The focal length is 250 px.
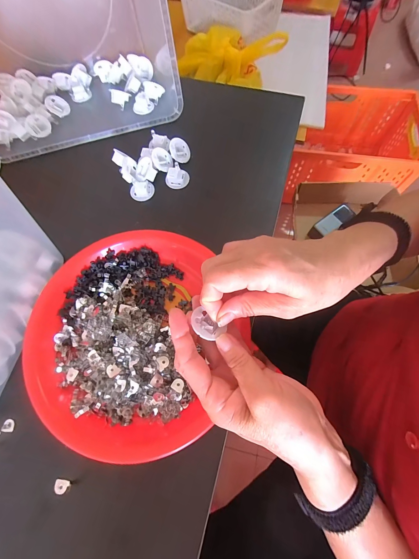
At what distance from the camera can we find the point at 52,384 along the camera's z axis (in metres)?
0.25

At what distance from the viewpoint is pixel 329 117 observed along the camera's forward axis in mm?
1189

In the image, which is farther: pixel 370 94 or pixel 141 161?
pixel 370 94

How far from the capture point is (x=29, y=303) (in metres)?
0.28

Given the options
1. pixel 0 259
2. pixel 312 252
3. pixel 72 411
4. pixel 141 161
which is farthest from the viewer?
pixel 141 161

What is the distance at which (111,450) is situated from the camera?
22.5cm

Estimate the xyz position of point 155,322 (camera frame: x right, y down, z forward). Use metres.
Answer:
(-0.059, 0.048, 0.271)

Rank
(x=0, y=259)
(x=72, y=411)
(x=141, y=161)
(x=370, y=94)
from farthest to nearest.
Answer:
(x=370, y=94) > (x=141, y=161) > (x=0, y=259) > (x=72, y=411)

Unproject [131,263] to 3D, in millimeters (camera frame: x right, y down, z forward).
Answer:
(-93, -19, 295)

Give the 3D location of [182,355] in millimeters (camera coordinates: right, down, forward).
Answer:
(-21, 60, 194)

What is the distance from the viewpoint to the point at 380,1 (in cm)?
133.1

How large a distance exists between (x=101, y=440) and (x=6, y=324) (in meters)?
0.16

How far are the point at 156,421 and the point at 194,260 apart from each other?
17.5 centimetres

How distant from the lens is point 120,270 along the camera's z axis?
0.966 ft

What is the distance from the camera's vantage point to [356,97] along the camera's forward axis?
110.3cm

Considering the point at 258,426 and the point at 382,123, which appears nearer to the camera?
the point at 258,426

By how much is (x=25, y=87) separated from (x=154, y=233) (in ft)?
1.12

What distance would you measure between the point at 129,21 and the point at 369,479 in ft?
2.19

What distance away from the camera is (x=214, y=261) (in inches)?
8.10

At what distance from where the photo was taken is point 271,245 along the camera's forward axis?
0.19 meters

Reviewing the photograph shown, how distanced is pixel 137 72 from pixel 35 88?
164 mm

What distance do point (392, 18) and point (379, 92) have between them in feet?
2.84

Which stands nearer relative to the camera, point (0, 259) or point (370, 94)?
point (0, 259)
